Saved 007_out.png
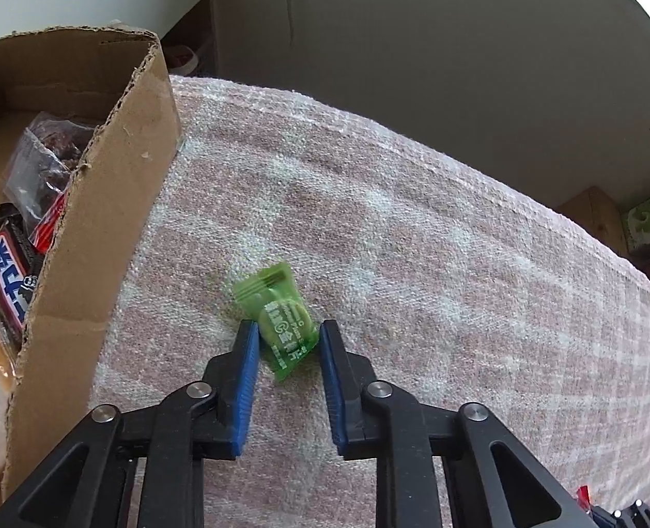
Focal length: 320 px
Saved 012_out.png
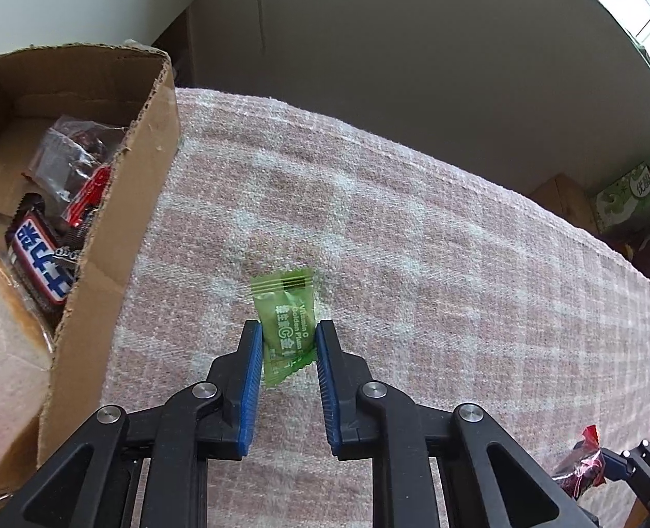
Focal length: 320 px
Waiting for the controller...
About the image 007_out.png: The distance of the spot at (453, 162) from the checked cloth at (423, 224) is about 5.3 centimeters.
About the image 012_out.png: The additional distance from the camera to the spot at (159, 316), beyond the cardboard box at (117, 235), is 3.3 centimeters.
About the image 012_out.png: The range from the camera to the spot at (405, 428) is 6.8 centimeters.
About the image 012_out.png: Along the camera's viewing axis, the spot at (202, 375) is 13.6 centimeters out.
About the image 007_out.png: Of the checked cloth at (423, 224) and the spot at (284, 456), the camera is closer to the spot at (284, 456).
